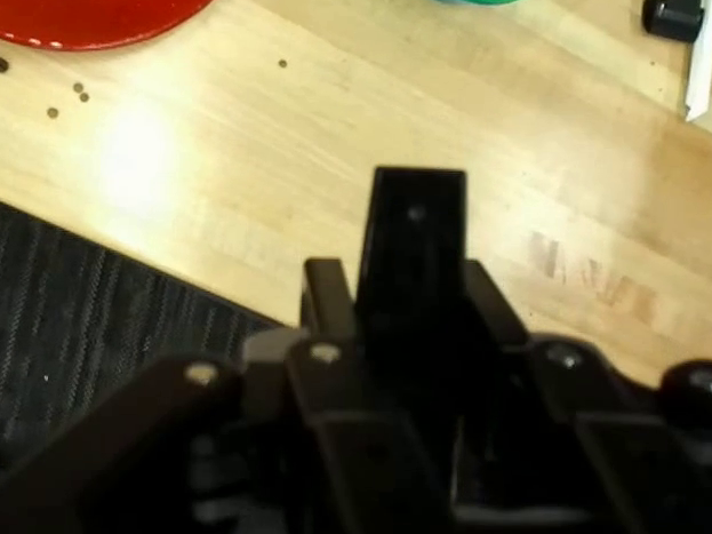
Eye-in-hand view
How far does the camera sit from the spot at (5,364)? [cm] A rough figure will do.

144 cm

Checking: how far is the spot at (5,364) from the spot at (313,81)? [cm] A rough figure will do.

110 cm

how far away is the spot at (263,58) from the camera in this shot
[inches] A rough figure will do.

21 in

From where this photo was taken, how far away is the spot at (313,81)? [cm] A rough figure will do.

55 cm

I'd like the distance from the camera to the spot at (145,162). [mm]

514 mm

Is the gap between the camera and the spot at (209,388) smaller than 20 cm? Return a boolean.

True

